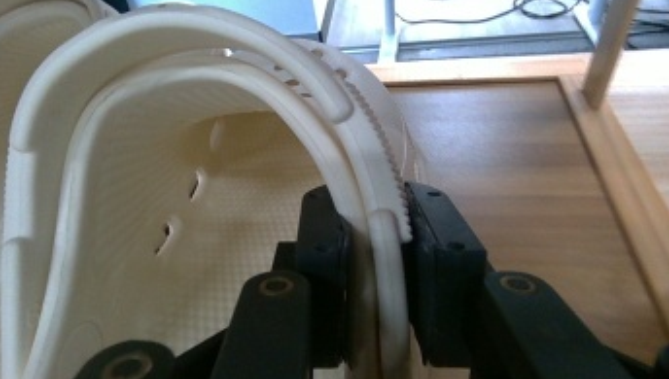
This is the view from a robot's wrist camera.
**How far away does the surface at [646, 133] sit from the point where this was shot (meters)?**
Roughly 0.230m from the viewpoint.

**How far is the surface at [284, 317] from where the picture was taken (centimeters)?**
Approximately 6.5cm.

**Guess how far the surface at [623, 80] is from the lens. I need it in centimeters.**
About 26.7cm.

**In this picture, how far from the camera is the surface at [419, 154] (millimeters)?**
Somewhere near 229mm.

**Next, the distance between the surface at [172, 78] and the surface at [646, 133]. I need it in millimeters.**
~245mm

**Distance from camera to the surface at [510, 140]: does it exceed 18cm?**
yes

